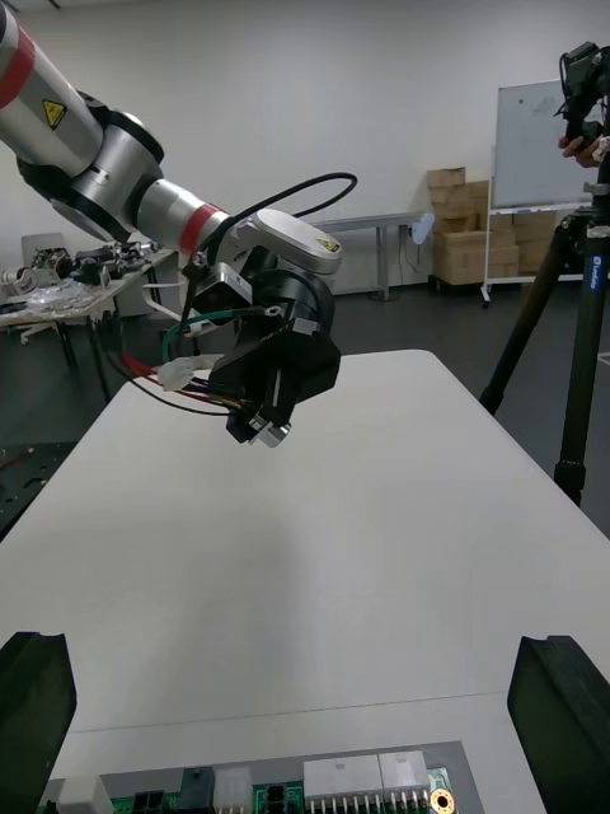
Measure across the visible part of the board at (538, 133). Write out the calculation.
Actual size ≈ 90.8 cm
Endpoints: (534, 84), (545, 204)
Size in the image = sqrt((545 - 534)^2 + (204 - 84)^2) = 121 px
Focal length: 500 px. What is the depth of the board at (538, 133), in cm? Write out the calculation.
Distance from the camera = focal length * actual size / size in the image = 500 * 90.8 / 121 = 375.2 cm
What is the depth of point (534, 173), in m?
4.10
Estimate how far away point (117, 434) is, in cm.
92.8
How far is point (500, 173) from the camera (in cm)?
413.4
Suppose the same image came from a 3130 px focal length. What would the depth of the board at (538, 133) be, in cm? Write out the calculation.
Distance from the camera = focal length * actual size / size in the image = 3130 * 90.8 / 121 = 2348.8 cm
